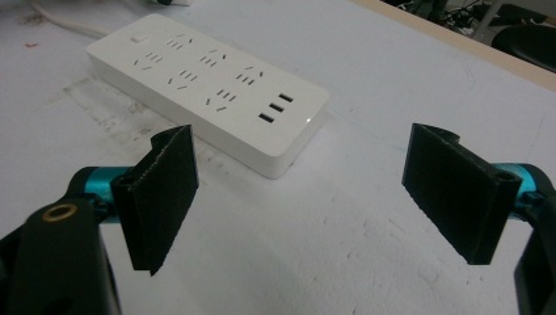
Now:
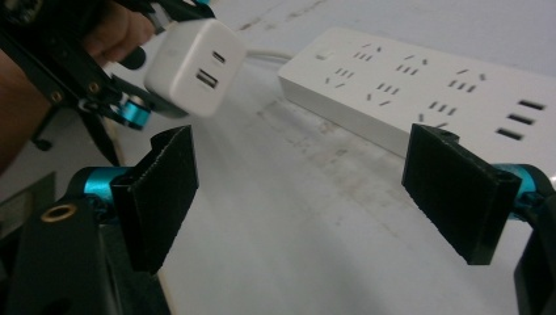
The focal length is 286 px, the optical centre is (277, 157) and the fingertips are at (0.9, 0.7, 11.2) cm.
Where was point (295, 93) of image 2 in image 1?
[106, 72]
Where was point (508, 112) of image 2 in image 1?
[270, 101]
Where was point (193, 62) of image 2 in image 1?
out of view
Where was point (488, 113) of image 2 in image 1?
[257, 102]
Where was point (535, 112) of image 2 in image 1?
[286, 103]
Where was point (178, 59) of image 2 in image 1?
out of view
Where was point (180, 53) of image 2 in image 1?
out of view
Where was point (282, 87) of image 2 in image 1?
[93, 64]
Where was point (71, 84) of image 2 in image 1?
out of view
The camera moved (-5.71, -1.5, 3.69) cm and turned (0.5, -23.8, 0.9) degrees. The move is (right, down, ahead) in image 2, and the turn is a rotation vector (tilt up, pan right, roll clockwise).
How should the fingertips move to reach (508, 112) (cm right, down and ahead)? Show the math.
In image 1: (270, 101)
Lens distortion: small
With the camera's turn undone = (270, 101) rotated by (-0.5, 23.8, -0.9) degrees = (394, 98)
Parallax in x = 394 − 508 = -114 px
Pixels from centre = 394 − 277 = 117 px
Depth = (focal length × move right − pixels from centre × move ahead) / parallax = (286 × (-5.71) − 117 × 3.69) / (-114) = (-1633.06 − 431.73) / (-114) = -2064.79 / (-114) = 18.1 cm
Right of the camera ≈ 14.8 cm
Down from the camera ≈ -2.9 cm
From the fingertips = (right, down, depth) − fingertips = (14.8, -2.9, 18.1) − (0.9, 0.7, 11.2) = (13.9, -3.6, 6.9) cm
If I closed now, would that point be between the fingertips? no
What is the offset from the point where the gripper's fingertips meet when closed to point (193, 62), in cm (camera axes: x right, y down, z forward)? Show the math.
In image 1: out of view, so can't triangulate
Depth by eye ≈ 14.5 cm
Right of the camera = (x − centre x) × depth / focal length = (193 − 277) × 14.5 / 286 = -4.3 cm
Down from the camera = (y − centre y) × depth / focal length = (62 − 157) × 14.5 / 286 = -4.8 cm
From the fingertips = (right, down, depth) − fingertips = (-4.3, -4.8, 14.5) − (0.9, 0.7, 11.2) = (-5.2, -5.5, 3.3) cm
If I closed now, would that point be between the fingertips? no
